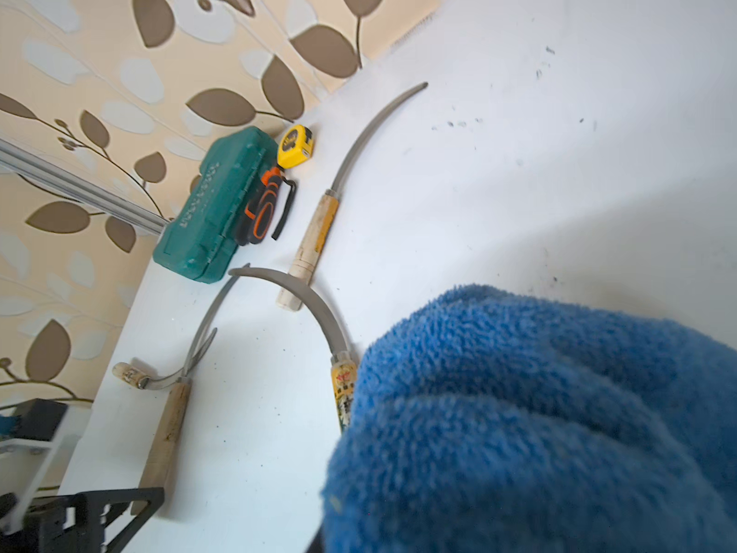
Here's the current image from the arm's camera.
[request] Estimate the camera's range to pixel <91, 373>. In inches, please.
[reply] 28.4 in.
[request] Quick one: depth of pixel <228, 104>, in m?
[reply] 0.567 m.
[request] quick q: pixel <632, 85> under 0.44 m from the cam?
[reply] Yes.
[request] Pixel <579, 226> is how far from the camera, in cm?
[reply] 18.9 cm.
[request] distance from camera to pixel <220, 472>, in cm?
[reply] 32.4 cm.
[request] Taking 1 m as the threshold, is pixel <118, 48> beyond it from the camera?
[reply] No.
